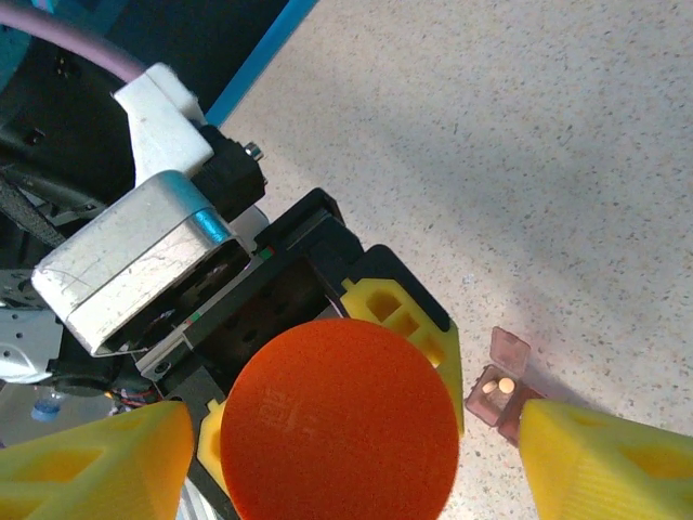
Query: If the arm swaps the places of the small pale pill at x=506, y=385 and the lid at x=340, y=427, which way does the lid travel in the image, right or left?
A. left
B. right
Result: B
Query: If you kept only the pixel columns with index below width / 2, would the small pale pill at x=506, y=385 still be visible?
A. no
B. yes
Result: A
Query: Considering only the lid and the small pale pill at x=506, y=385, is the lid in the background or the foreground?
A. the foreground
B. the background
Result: A
